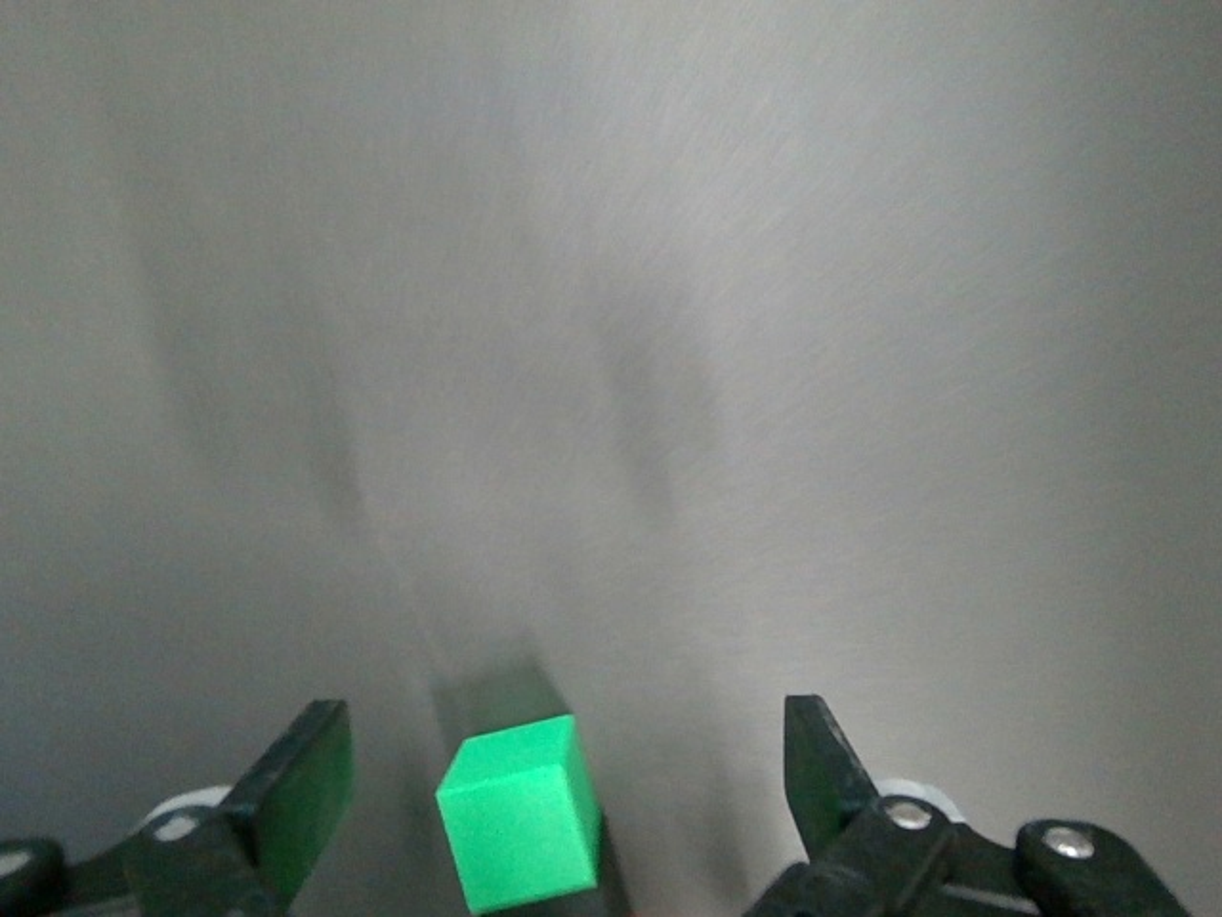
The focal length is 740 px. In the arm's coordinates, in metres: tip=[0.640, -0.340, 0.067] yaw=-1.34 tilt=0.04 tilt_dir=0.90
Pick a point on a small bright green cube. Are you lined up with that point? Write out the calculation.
Small bright green cube: at (516, 793)
Going straight down, the gripper lands at: (591, 649)
Error right in the picture ≈ -0.017 m
Error up in the picture ≈ -0.023 m
Picture right, in the arm's axes = (cos(yaw), sin(yaw)) = (cos(-1.34), sin(-1.34)) = (0.229, -0.973)
Picture up, in the arm's axes = (-sin(yaw), cos(yaw)) = (0.973, 0.229)
Move = error right × picture right + error up × picture up = -0.017 × (0.229, -0.973) + (-0.023) × (0.973, 0.229) = (-0.026, 0.011) m
New position = tip + move = (0.640, -0.340) + (-0.026, 0.011) = (0.614, -0.329) m
Distance to move = √((-0.026)² + 0.011²) = 0.028 m
Lined up (within 0.02 m)? 0.028 ≥ 0.02, so no
